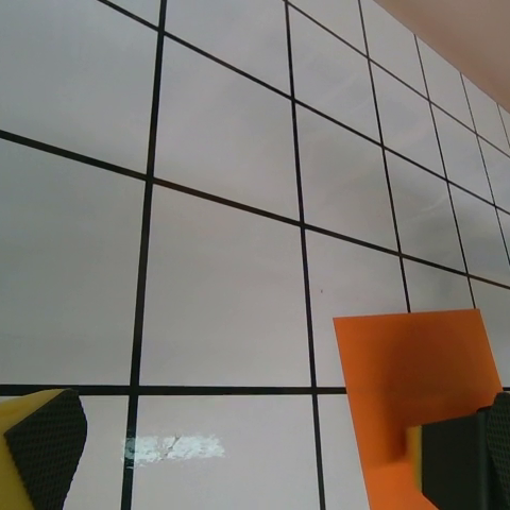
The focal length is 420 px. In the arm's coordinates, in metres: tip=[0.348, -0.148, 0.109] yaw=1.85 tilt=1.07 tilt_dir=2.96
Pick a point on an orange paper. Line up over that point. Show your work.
Orange paper: at (418, 369)
Spot straight below the gripper: (123, 430)
Error right in the picture ≈ 0.199 m
Error up in the picture ≈ 0.047 m
Picture right, in the arm's axes = (cos(yaw), sin(yaw)) = (cos(1.85), sin(1.85)) = (-0.276, 0.961)
Picture up, in the arm's axes = (-sin(yaw), cos(yaw)) = (-0.961, -0.276)
Move = error right × picture right + error up × picture up = 0.199 × (-0.276, 0.961) + 0.047 × (-0.961, -0.276) = (-0.100, 0.178) m
New position = tip + move = (0.348, -0.148) + (-0.100, 0.178) = (0.248, 0.030) m
Length of the move = √((-0.100)² + 0.178²) = 0.204 m
Lined up before the move (within 0.02 m)? 0.204 ≥ 0.02, so no
